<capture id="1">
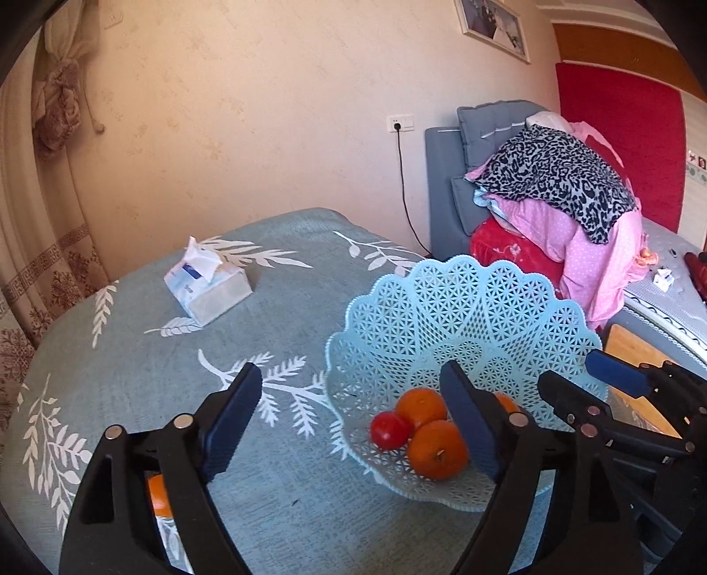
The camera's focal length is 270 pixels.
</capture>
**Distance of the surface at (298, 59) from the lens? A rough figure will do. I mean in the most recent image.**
84 cm.

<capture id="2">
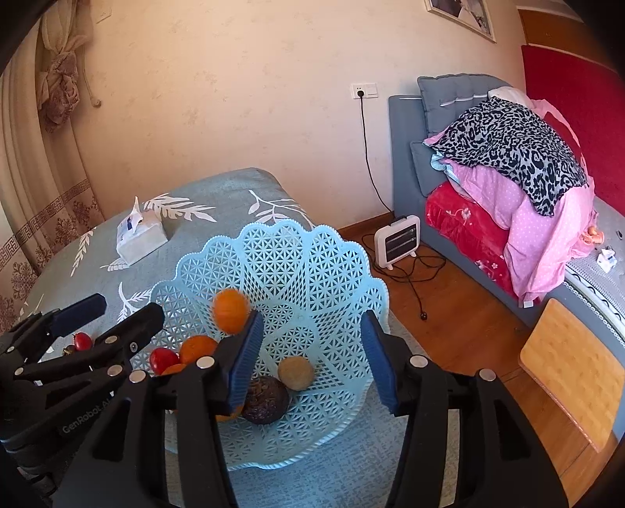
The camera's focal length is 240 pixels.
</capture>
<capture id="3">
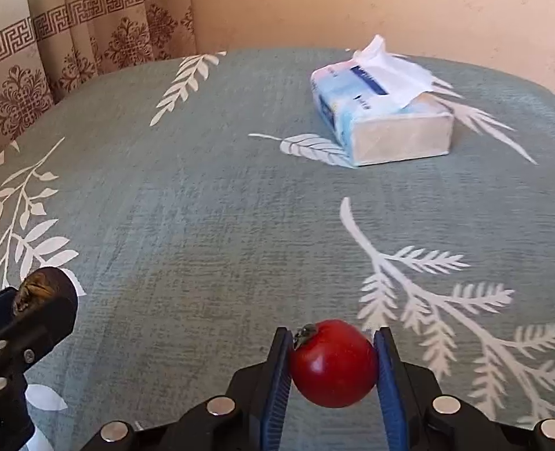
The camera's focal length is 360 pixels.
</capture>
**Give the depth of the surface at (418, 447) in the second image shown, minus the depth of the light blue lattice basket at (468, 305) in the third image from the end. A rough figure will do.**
-21 cm.

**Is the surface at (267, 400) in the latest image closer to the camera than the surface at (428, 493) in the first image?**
Yes.

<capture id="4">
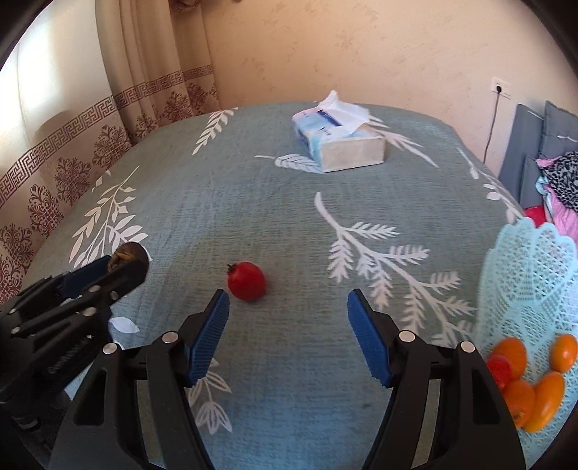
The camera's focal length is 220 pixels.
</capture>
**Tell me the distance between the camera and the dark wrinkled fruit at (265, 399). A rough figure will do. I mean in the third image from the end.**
14 cm.

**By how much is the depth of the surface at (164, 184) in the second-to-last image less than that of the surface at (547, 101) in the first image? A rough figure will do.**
146 cm.

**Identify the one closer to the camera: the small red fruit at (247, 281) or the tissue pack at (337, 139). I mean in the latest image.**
The small red fruit.

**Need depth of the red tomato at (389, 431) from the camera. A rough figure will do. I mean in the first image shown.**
15 cm.

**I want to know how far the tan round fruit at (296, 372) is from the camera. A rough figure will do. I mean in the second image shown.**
15 cm.

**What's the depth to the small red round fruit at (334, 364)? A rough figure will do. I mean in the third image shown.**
10 cm.

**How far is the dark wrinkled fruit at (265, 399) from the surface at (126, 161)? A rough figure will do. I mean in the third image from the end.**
124 cm.

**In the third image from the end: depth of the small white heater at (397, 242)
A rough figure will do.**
122 cm.

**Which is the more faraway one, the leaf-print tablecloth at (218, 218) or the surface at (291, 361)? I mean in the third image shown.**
The leaf-print tablecloth at (218, 218).

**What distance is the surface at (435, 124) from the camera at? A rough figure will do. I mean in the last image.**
33 cm.

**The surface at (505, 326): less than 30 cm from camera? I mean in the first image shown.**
Yes.

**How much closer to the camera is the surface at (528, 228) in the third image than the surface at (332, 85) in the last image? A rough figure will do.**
61 cm.

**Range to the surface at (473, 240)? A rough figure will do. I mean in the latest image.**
17 cm.

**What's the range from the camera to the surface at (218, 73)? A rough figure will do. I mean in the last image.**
83 cm.

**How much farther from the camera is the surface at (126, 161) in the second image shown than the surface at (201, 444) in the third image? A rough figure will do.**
78 cm.

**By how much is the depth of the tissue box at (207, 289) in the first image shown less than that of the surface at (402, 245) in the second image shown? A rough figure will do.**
95 cm.

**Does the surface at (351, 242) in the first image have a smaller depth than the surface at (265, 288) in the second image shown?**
No.

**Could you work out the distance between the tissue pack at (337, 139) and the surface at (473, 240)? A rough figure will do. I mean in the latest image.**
19 cm.

